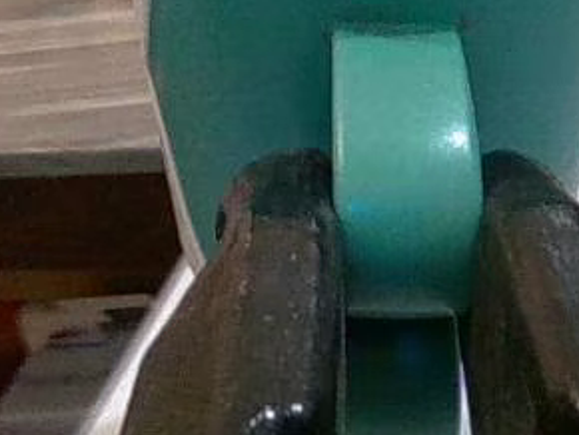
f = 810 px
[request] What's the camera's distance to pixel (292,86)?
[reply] 0.100 m
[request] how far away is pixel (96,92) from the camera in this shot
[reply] 0.537 m
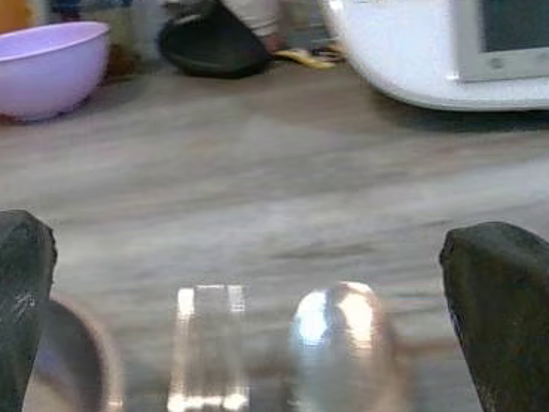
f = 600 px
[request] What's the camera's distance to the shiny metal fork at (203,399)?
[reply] 0.198 m
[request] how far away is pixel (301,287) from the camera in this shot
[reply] 0.257 m
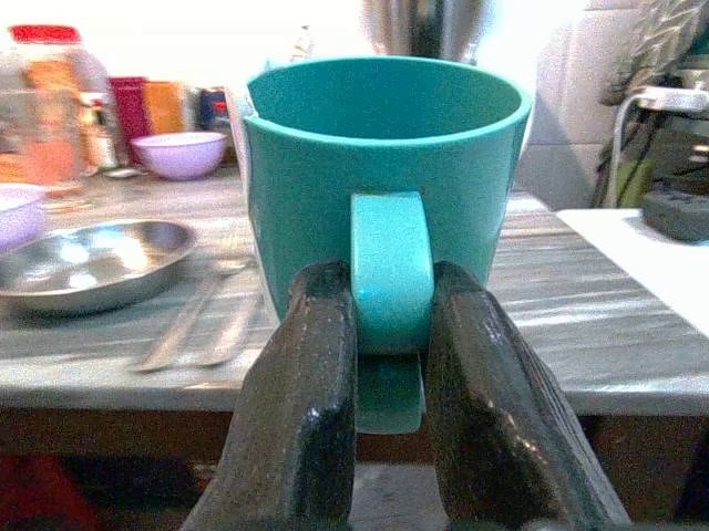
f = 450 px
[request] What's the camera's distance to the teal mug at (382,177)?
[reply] 0.091 m
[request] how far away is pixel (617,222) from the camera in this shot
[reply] 0.508 m
